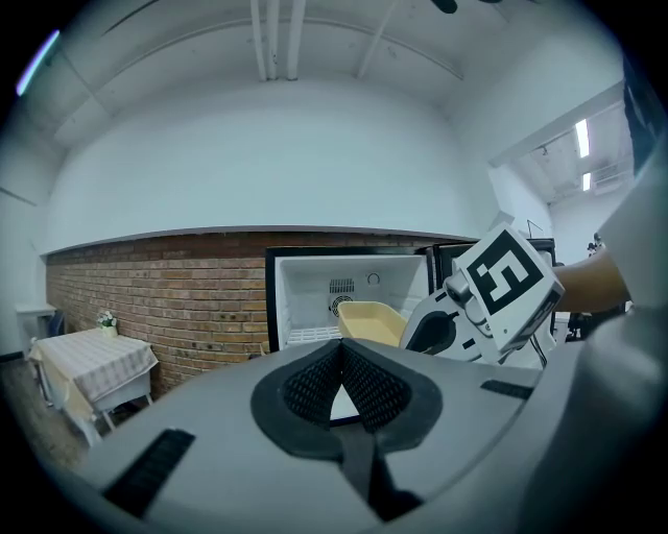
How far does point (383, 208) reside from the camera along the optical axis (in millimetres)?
860

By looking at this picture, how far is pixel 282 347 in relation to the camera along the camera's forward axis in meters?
0.31

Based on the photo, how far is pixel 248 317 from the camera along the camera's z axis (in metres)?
0.77

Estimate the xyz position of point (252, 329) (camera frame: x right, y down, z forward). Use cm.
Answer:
(-46.0, 35.5, 77.1)

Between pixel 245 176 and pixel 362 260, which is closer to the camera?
pixel 362 260

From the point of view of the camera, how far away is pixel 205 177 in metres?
0.65

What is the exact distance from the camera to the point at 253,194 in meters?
0.71

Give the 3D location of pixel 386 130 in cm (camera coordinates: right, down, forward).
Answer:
(37.8, -99.7, 93.3)

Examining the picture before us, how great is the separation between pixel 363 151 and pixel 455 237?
0.89 metres

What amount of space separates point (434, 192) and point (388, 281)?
2.863 ft

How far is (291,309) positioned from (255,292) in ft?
1.40

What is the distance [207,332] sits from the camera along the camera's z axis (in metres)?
0.71

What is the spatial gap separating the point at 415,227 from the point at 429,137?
3.163ft

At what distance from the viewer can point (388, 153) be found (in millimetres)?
909

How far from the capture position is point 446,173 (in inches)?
40.33

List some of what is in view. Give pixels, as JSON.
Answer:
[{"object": "container", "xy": [372, 321]}]

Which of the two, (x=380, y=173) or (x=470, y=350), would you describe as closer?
(x=470, y=350)
